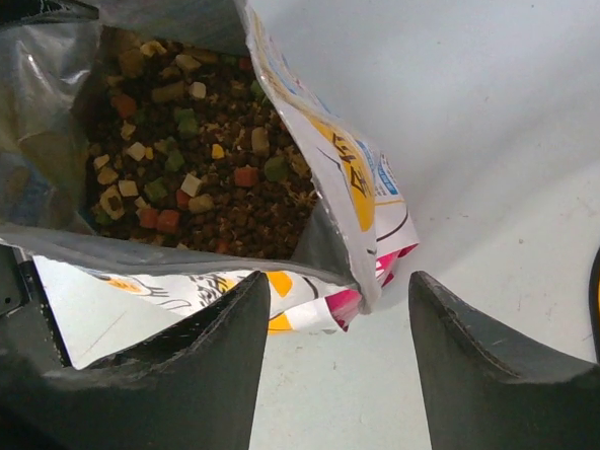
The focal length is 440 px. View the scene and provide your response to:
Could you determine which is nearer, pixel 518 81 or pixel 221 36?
pixel 221 36

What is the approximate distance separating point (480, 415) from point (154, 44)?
0.35m

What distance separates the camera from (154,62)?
1.094ft

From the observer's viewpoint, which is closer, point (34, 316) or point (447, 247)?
point (447, 247)

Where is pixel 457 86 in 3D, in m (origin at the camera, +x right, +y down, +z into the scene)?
(0.158, -0.139, 0.424)

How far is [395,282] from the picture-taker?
0.41 m

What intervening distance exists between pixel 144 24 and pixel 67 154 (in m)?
0.09

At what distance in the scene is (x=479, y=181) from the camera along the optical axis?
16.12 inches

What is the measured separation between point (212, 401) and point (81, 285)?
1.434 feet

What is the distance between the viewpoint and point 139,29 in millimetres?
261

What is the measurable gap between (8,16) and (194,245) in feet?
0.53

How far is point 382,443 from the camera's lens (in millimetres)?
399

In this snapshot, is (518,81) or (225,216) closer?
(225,216)

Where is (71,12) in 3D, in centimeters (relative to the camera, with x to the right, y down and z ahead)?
(-9.6, -9.0, 19.3)

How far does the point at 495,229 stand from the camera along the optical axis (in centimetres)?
40.2

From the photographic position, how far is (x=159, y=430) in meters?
0.06

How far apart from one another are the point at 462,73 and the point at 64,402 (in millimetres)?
455

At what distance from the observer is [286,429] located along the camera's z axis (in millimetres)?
416

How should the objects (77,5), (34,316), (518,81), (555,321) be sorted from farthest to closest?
(34,316) > (518,81) > (555,321) > (77,5)

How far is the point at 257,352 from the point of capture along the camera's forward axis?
0.13m

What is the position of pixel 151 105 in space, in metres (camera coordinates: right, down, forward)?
(-0.106, -0.086, 0.324)

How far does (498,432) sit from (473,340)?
0.076ft

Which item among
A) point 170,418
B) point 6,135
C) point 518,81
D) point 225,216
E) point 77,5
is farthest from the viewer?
point 518,81
